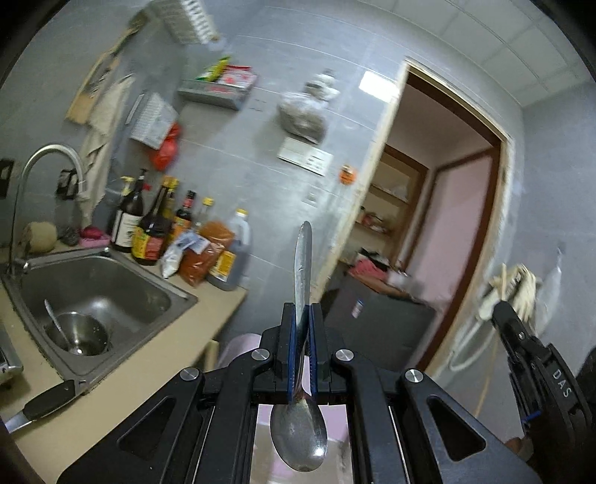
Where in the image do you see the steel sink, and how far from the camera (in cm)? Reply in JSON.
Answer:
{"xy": [123, 294], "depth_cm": 48.9}

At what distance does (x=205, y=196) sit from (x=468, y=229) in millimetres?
1492

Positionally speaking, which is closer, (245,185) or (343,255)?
(245,185)

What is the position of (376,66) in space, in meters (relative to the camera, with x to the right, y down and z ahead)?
(0.330, -0.792, 0.699)

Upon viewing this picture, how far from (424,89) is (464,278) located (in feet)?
3.221

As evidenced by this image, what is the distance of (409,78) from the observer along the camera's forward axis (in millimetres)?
796

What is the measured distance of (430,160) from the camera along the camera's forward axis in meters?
1.915

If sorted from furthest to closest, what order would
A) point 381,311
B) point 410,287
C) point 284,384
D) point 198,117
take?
point 410,287, point 381,311, point 198,117, point 284,384

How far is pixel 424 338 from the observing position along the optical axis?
3.994 feet

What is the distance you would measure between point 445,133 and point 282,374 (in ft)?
7.387

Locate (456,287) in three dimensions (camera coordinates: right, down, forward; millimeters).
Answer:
(791, 184, 948)

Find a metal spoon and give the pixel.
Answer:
(301, 372)

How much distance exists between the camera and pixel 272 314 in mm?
796

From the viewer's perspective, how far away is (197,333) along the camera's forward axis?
40.4 centimetres

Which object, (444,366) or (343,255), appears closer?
(444,366)

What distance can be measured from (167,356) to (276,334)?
32.1cm

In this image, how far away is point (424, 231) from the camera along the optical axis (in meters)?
1.782

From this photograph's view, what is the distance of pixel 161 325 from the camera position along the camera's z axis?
362mm

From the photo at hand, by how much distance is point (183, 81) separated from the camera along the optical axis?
589mm
